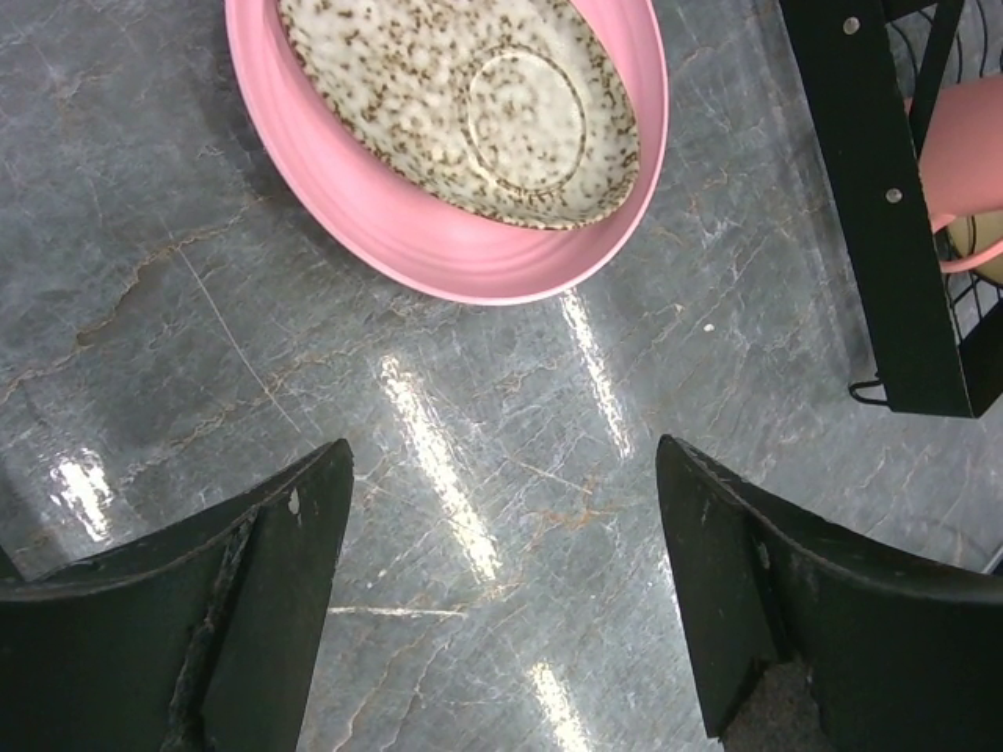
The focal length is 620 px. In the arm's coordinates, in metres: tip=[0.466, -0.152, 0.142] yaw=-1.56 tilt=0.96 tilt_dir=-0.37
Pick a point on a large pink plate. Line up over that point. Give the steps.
Large pink plate: pixel (444, 251)
Going straight down, the gripper lands at: (366, 418)
Gap right in the picture ≈ 0.031 m
Gap up in the picture ≈ 0.072 m
Picture right, in the arm's axes = (cos(yaw), sin(yaw)) = (cos(-1.56), sin(-1.56)) = (0.011, -1.000)
Picture up, in the arm's axes = (-sin(yaw), cos(yaw)) = (1.000, 0.011)
Move = gap right × picture right + gap up × picture up = 0.031 × (0.011, -1.000) + 0.072 × (1.000, 0.011) = (0.072, -0.030) m
Goal = tip + move = (0.466, -0.152) + (0.072, -0.030) = (0.538, -0.182) m
Length of the move = √(0.072² + (-0.030)²) = 0.078 m
Lined up already (within 0.02 m)? 0.078 ≥ 0.02, so no
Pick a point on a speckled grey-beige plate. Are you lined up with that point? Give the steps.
Speckled grey-beige plate: pixel (492, 101)
Going straight down, the gripper lands at: (366, 418)
Gap right in the picture ≈ 0.055 m
Gap up in the picture ≈ 0.141 m
Picture right, in the arm's axes = (cos(yaw), sin(yaw)) = (cos(-1.56), sin(-1.56)) = (0.011, -1.000)
Picture up, in the arm's axes = (-sin(yaw), cos(yaw)) = (1.000, 0.011)
Move = gap right × picture right + gap up × picture up = 0.055 × (0.011, -1.000) + 0.141 × (1.000, 0.011) = (0.142, -0.053) m
Goal = tip + move = (0.466, -0.152) + (0.142, -0.053) = (0.608, -0.205) m
Length of the move = √(0.142² + (-0.053)²) = 0.152 m
Lined up (within 0.02 m)? 0.152 ≥ 0.02, so no
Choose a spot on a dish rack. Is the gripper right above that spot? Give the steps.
Dish rack: pixel (934, 325)
Going straight down, the gripper lands at: (366, 418)
Gap right in the picture ≈ 0.328 m
Gap up in the picture ≈ 0.046 m
Picture right, in the arm's axes = (cos(yaw), sin(yaw)) = (cos(-1.56), sin(-1.56)) = (0.011, -1.000)
Picture up, in the arm's axes = (-sin(yaw), cos(yaw)) = (1.000, 0.011)
Move = gap right × picture right + gap up × picture up = 0.328 × (0.011, -1.000) + 0.046 × (1.000, 0.011) = (0.050, -0.327) m
Goal = tip + move = (0.466, -0.152) + (0.050, -0.327) = (0.516, -0.479) m
Length of the move = √(0.050² + (-0.327)²) = 0.331 m
Lined up (within 0.02 m)? 0.331 ≥ 0.02, so no
